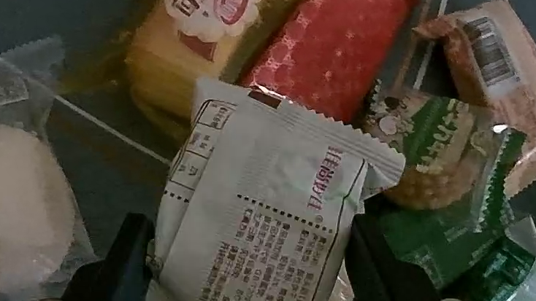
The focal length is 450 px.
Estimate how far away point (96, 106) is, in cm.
17.5
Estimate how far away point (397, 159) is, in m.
0.120
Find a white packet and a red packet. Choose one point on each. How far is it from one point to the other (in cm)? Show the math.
White packet: at (269, 183), depth: about 11.2 cm
Red packet: at (322, 61), depth: about 17.6 cm
Offset in the image plane: about 4.5 cm
Depth offset = 17.6 - 11.2 = 6.4 cm
Distance = sqrt(offset in the image plane^2 + depth offset^2) = sqrt(4.5^2 + 6.4^2) = 7.8 cm
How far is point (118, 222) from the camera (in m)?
0.163
